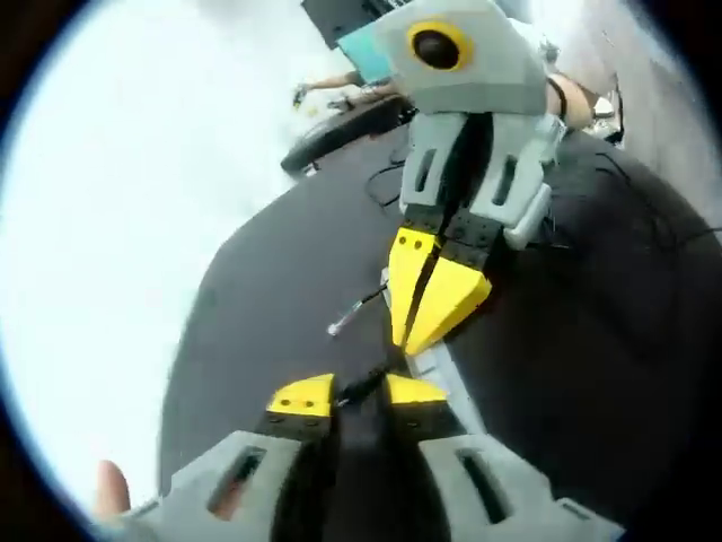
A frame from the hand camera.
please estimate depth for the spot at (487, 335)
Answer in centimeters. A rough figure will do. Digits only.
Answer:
11
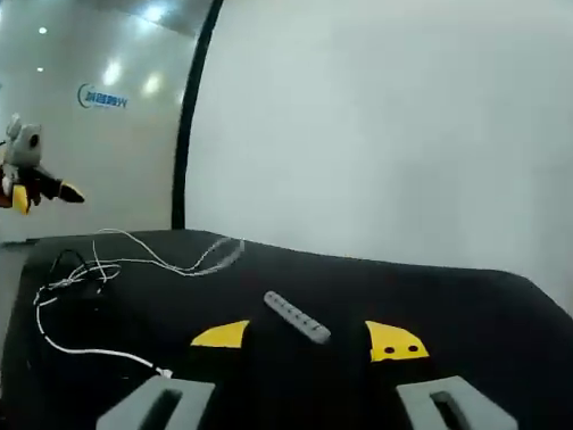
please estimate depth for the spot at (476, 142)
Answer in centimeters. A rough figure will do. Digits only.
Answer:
41
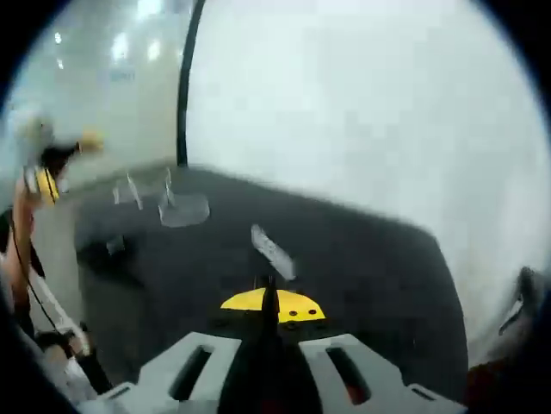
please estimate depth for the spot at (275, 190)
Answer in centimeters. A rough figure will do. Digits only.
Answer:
68
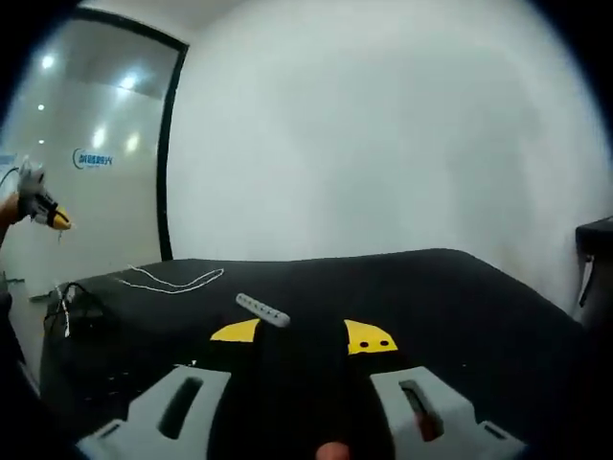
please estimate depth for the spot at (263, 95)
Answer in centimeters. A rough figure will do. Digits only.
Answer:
65
